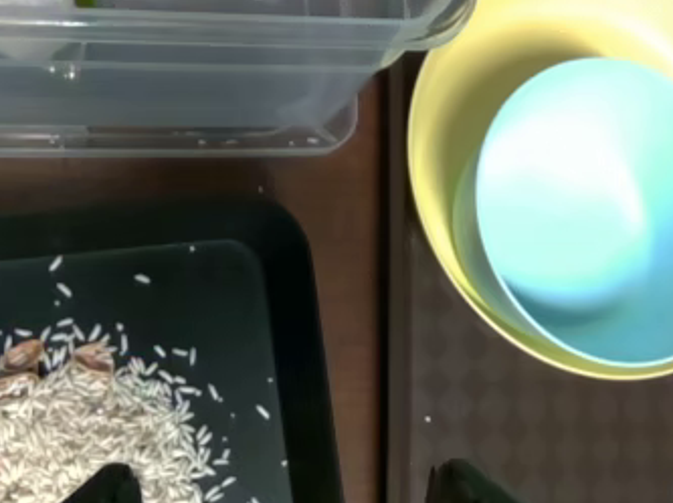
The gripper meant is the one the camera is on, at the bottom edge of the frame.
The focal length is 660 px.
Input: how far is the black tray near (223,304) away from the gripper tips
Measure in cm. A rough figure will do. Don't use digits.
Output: seventeen centimetres
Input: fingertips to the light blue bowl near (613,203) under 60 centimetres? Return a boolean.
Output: true
